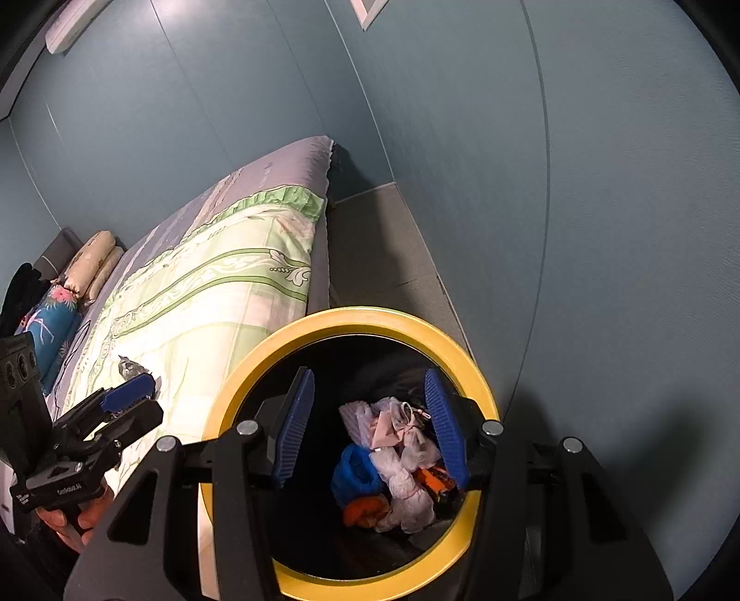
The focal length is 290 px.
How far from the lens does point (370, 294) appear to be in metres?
1.086

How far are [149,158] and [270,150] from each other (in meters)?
0.854

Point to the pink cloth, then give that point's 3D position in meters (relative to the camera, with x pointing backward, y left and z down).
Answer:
(393, 426), at (-0.341, -0.031, 0.162)

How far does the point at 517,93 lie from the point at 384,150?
4.993 feet

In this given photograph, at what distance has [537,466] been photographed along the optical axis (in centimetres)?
6.7

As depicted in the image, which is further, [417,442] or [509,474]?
[417,442]

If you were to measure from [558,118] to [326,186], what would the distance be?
1018 millimetres

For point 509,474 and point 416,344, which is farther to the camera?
point 416,344

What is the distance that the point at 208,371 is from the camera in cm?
32.4

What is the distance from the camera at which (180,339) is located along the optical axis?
1.288 feet

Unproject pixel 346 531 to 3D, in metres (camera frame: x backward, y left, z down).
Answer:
(-0.306, 0.033, 0.330)

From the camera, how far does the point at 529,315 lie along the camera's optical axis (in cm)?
28.7

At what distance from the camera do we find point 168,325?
454mm

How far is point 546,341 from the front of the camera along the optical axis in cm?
25.3

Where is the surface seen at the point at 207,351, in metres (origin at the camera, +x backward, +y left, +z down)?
(-0.348, 0.227, 0.072)

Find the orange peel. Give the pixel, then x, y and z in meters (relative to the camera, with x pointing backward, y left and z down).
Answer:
(366, 509), at (-0.311, 0.005, 0.284)

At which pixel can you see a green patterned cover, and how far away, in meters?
[208, 287], 0.457 meters

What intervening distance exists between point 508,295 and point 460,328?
0.524 metres

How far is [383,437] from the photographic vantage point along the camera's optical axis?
0.339m
